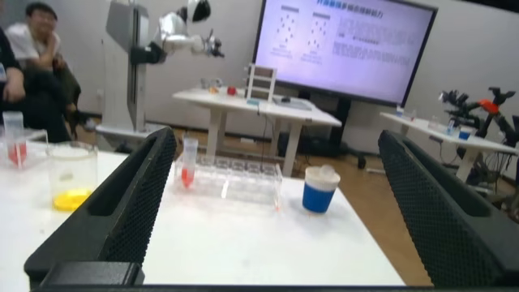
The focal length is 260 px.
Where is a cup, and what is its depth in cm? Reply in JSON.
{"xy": [321, 178], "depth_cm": 61.9}
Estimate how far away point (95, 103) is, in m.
3.492
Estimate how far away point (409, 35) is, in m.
2.925
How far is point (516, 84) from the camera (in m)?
3.309
